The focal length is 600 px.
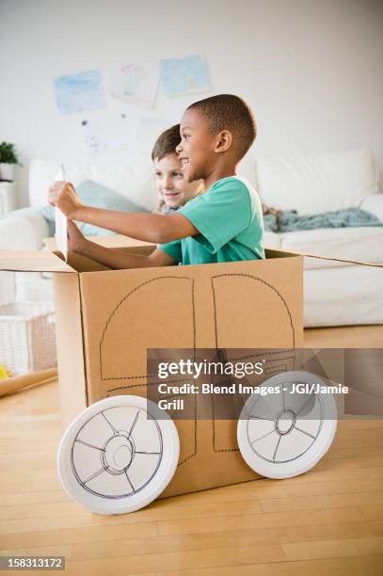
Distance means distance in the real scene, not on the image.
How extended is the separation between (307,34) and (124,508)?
3.42 metres

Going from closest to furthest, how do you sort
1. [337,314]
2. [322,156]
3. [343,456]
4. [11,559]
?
[11,559], [343,456], [337,314], [322,156]

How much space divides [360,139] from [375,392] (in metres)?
2.53

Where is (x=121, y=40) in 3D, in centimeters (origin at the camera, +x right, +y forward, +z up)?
(-43, 370, 151)

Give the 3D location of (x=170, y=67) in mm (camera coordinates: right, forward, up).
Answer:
(-128, 3730, 1362)

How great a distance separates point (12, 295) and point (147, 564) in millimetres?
1954

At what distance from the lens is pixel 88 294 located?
1.12m

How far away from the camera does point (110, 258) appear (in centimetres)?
139

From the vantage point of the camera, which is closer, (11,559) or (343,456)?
(11,559)

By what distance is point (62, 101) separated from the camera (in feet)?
12.2

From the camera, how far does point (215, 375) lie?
1234 millimetres

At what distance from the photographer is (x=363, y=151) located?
3.56 m

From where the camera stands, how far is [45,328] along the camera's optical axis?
2.16 metres

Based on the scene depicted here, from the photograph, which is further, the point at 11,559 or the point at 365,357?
the point at 365,357

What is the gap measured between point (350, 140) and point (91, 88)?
66.4 inches

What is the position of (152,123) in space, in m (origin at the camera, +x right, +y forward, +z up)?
(-0.24, 3.78, 1.03)

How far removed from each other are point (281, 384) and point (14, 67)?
3150mm

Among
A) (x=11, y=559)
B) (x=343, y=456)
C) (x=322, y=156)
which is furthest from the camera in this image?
(x=322, y=156)

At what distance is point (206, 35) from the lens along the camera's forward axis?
373cm

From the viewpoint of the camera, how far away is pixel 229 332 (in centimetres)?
122

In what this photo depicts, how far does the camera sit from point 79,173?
3174 mm

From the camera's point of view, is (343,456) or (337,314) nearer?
(343,456)

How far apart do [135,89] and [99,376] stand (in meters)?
2.94
